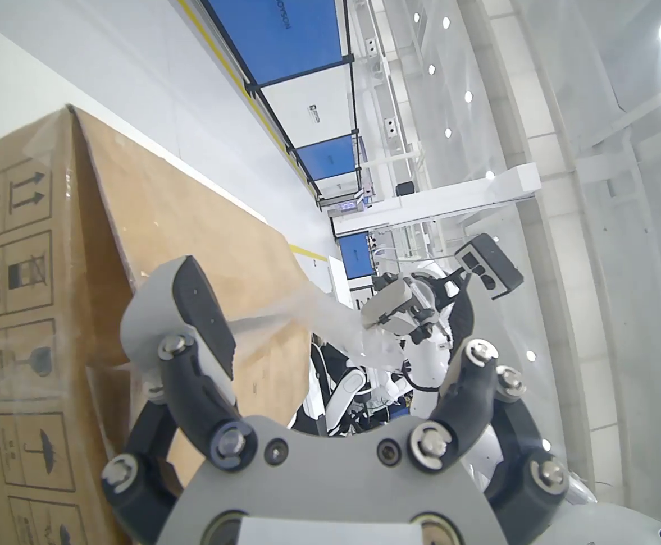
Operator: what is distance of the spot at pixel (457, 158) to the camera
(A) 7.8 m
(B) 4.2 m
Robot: A
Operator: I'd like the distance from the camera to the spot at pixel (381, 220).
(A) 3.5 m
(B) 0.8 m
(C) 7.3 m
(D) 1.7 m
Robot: C
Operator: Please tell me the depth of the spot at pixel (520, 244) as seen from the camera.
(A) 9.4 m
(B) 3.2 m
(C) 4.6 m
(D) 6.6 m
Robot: D
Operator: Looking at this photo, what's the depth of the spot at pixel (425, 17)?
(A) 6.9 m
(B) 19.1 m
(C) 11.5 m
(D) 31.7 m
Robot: A
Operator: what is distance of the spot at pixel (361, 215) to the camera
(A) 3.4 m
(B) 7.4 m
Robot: B
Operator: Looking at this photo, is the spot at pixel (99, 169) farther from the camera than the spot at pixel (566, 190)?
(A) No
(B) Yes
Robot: A
